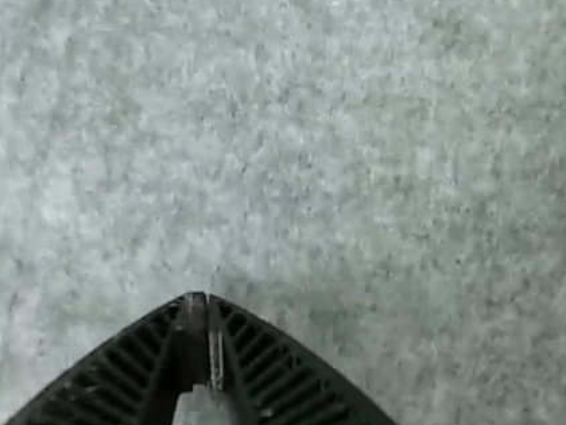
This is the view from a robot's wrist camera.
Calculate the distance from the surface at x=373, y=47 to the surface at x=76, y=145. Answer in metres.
0.07 metres
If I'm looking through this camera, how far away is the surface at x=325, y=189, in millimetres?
129 millimetres
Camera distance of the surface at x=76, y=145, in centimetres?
13 centimetres
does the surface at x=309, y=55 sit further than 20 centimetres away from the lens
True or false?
false
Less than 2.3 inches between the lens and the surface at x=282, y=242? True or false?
false
